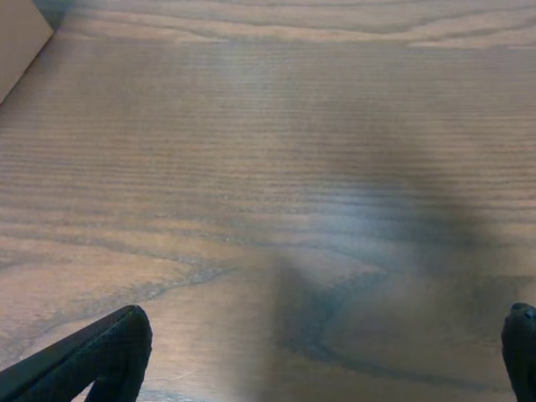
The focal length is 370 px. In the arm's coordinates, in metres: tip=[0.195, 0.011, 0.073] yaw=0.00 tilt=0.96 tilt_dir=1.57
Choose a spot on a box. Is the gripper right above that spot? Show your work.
Box: at (7, 27)
Spot straight below the gripper: (322, 370)
Gap right in the picture ≈ -0.216 m
Gap up in the picture ≈ 0.207 m
Picture right, in the arm's axes = (cos(yaw), sin(yaw)) = (cos(0.00), sin(0.00)) = (1.000, 0.000)
Picture up, in the arm's axes = (-sin(yaw), cos(yaw)) = (0.000, 1.000)
Move = gap right × picture right + gap up × picture up = -0.216 × (1.000, 0.000) + 0.207 × (0.000, 1.000) = (-0.216, 0.207) m
New position = tip + move = (0.195, 0.011) + (-0.216, 0.207) = (-0.021, 0.218) m
Distance to move = √((-0.216)² + 0.207²) = 0.299 m
Lined up (within 0.02 m)? 0.299 ≥ 0.02, so no
